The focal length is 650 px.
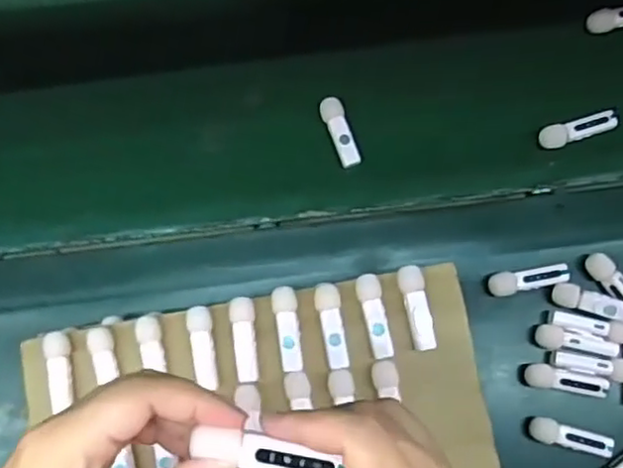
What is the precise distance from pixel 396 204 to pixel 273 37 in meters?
0.223

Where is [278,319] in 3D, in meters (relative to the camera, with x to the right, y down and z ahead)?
(-0.025, 0.066, 0.500)

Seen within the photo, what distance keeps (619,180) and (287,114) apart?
0.993 ft

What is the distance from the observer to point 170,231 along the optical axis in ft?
1.883

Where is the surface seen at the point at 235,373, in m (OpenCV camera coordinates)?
(-0.059, 0.108, 0.497)

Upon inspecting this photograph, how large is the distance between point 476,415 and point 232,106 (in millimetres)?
342

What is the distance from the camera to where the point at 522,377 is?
54.9 cm

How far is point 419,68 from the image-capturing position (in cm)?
60.6

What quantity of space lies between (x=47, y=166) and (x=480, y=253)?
0.394 metres

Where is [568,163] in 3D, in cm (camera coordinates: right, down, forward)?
(23.0, -6.3, 60.2)

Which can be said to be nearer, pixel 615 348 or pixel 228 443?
pixel 228 443

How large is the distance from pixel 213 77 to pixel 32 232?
0.719 feet

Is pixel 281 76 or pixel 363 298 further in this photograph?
pixel 281 76

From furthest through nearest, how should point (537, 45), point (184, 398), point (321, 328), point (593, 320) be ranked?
point (537, 45)
point (593, 320)
point (321, 328)
point (184, 398)

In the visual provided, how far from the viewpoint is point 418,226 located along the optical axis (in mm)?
583

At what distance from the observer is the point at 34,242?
58.1cm

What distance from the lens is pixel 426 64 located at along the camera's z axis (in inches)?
23.87

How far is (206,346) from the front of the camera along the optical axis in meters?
0.493

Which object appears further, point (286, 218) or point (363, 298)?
point (286, 218)

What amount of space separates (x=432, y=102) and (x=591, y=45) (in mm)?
158

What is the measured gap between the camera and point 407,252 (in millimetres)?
574

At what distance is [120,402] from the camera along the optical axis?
238 mm

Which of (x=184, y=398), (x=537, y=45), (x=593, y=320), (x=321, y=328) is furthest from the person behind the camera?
(x=537, y=45)
